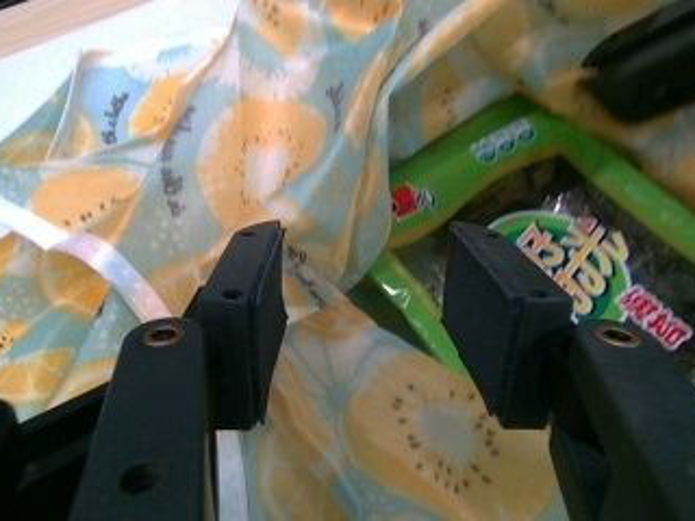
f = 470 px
What's the camera depth reading for the surface at (431, 239)?
Options: 11.4 cm | 16.1 cm
=> 16.1 cm
What's the camera depth reading for the surface at (672, 87)?
Options: 14.4 cm | 7.7 cm
=> 14.4 cm
What's the camera depth reading for the surface at (187, 346)?
Options: 4.8 cm | 6.9 cm | 10.0 cm
=> 6.9 cm
What's the camera depth reading for the surface at (439, 359)?
Options: 13.7 cm | 6.8 cm
=> 13.7 cm
What's the camera depth reading for the surface at (511, 231)?
Options: 38.6 cm | 25.2 cm | 16.4 cm
=> 16.4 cm
What's the camera depth reading for the surface at (394, 126)?
Options: 16.8 cm | 40.3 cm | 10.9 cm | 26.0 cm
=> 16.8 cm
What's the length of the vector from the surface at (511, 231) to the surface at (342, 252)?
Options: 4.2 cm | 10.6 cm | 6.7 cm
=> 6.7 cm
Give me the depth of the surface at (342, 252).
Options: 13.2 cm | 7.1 cm
=> 13.2 cm
